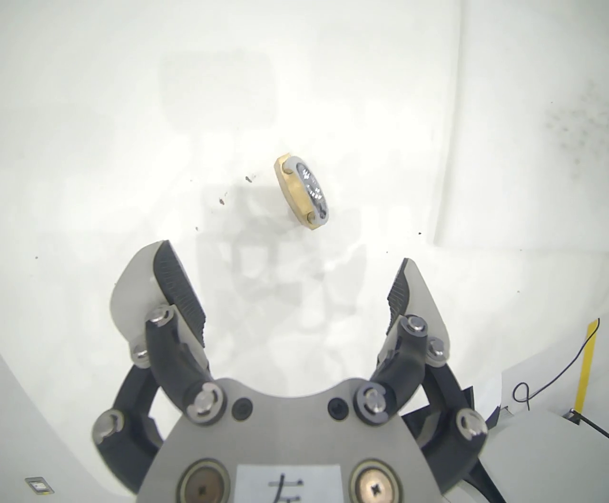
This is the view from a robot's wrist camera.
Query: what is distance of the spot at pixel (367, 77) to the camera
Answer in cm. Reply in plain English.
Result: The spot at pixel (367, 77) sits about 15.0 centimetres away.
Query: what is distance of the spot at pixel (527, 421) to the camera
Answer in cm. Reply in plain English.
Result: The spot at pixel (527, 421) sits about 31.2 centimetres away.
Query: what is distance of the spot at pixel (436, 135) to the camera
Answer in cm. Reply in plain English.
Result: The spot at pixel (436, 135) sits about 16.5 centimetres away.
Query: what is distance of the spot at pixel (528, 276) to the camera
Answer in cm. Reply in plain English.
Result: The spot at pixel (528, 276) sits about 20.8 centimetres away.
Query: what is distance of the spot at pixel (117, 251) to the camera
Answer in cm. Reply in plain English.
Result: The spot at pixel (117, 251) sits about 15.3 centimetres away.
